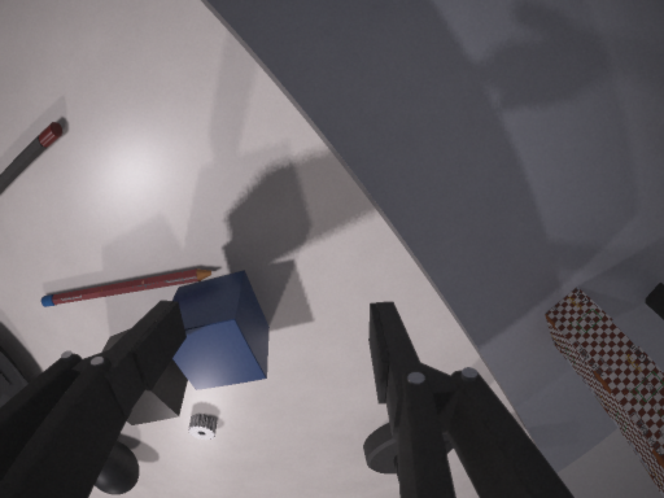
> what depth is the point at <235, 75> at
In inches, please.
Depth: 5.0 inches.
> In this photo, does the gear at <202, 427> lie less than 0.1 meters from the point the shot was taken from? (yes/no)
No.
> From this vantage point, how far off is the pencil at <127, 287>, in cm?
Approximately 15.9 centimeters.
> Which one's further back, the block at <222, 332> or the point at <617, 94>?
It's the point at <617, 94>.
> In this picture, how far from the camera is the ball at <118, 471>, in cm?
Maybe 20.4 centimeters.
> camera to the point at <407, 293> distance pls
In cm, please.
About 19.1 centimeters.
